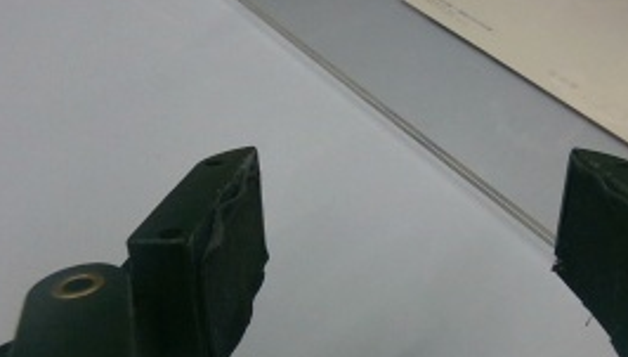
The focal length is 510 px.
Relative to the camera, pixel (x=95, y=8) sits at a depth of 27.1 cm.
The straight-line distance between the card @ (x=615, y=55) and pixel (x=513, y=138) is 9.6 cm.
The range from the camera to the card @ (x=615, y=55) is 24.8 cm.
The segment joining pixel (x=246, y=192) and pixel (x=423, y=10) has a length of 21.6 cm.
For pixel (x=246, y=192) versus pixel (x=539, y=303), the deeper object is pixel (x=539, y=303).
From the viewpoint of this photo, pixel (x=423, y=10) is 27.6 cm away.
